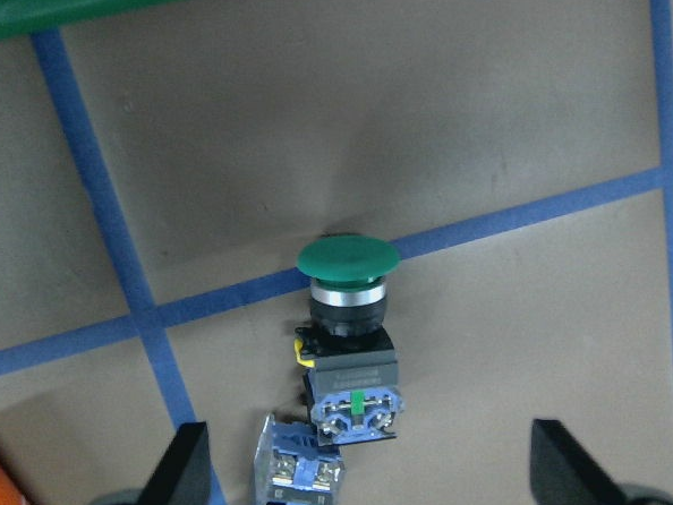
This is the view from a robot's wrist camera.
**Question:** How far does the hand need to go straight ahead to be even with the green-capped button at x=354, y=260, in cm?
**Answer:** 3.1 cm

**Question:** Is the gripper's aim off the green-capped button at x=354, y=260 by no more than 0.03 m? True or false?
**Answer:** false

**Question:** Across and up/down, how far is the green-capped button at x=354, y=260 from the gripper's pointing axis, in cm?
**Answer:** 0.5 cm left, 4.7 cm up

